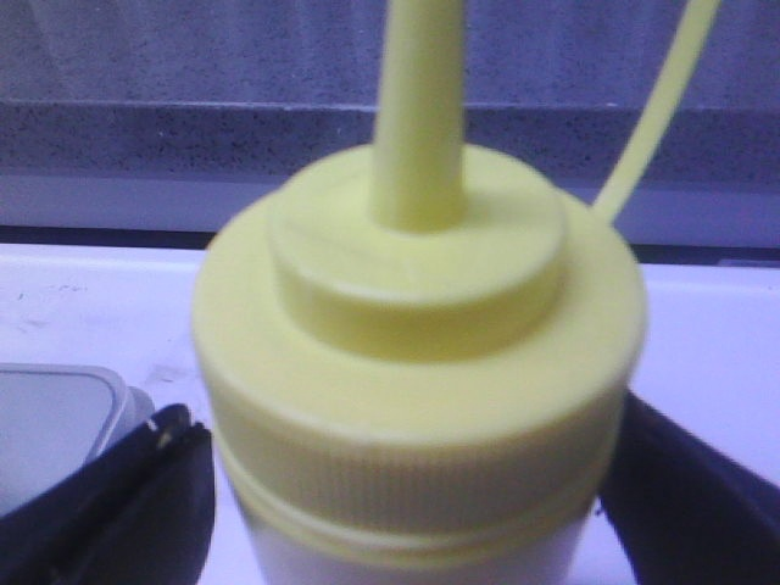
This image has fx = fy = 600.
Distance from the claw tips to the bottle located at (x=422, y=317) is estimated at 6.3 cm.
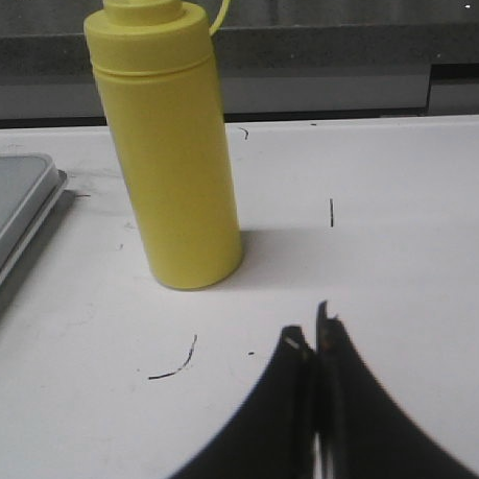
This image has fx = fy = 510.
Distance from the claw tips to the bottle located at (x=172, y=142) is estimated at 18.5 cm.
